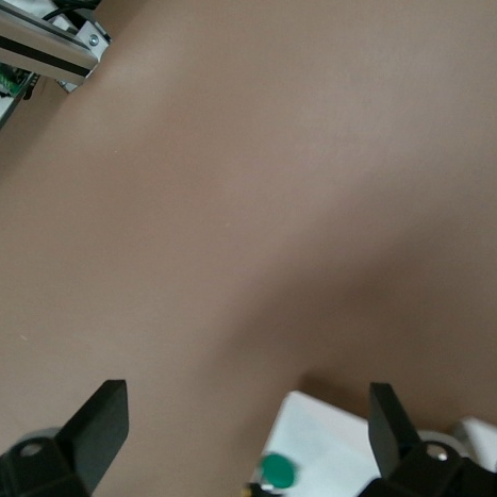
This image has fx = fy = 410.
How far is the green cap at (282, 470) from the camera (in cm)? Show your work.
Actual size ≈ 3.6 cm
Edges: (261, 470), (297, 470)
Size in the image = 297 − 261 = 36 px
Distance = focal length × actual size / size in the image = 410 × 3.6 / 36 = 41.0 cm
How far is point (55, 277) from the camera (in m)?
0.52
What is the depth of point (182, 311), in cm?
48.9
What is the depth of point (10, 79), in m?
0.47
